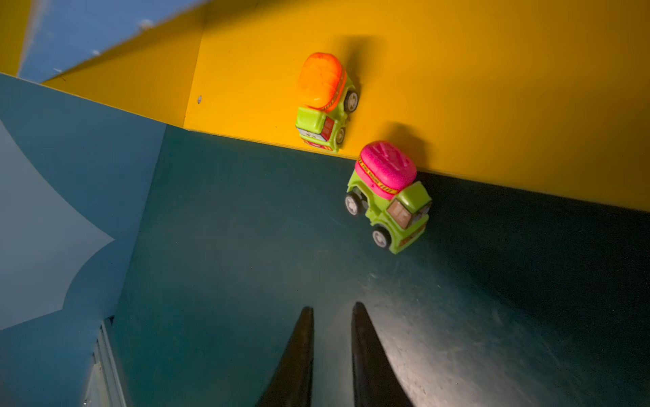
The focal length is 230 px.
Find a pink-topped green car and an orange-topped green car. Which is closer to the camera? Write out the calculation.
Pink-topped green car: at (384, 191), depth: about 11.2 cm
Orange-topped green car: at (328, 96), depth: about 13.4 cm
Comparison: 11.2 < 13.4
Answer: pink-topped green car
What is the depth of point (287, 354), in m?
0.068
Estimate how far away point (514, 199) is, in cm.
11.1
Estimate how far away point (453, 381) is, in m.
0.117
